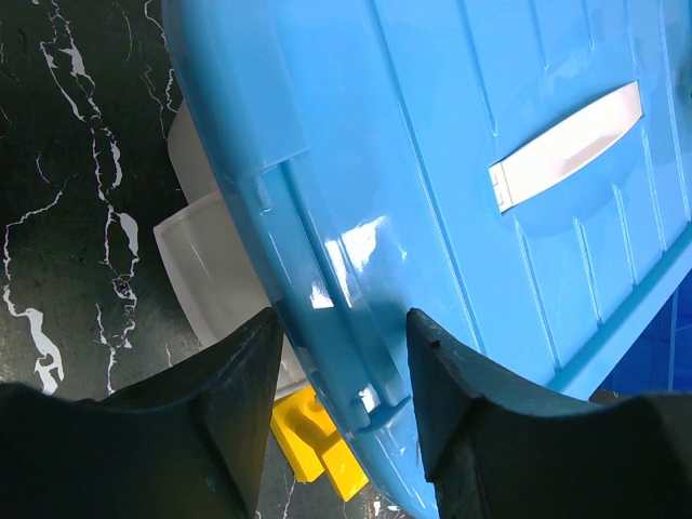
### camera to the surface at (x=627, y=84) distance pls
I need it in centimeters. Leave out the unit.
22.2

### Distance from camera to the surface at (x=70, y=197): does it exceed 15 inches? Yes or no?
no

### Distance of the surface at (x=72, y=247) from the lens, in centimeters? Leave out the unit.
24.5

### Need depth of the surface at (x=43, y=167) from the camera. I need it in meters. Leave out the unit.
0.235

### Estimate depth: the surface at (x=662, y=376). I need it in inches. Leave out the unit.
20.2

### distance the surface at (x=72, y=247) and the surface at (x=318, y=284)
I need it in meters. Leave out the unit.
0.192

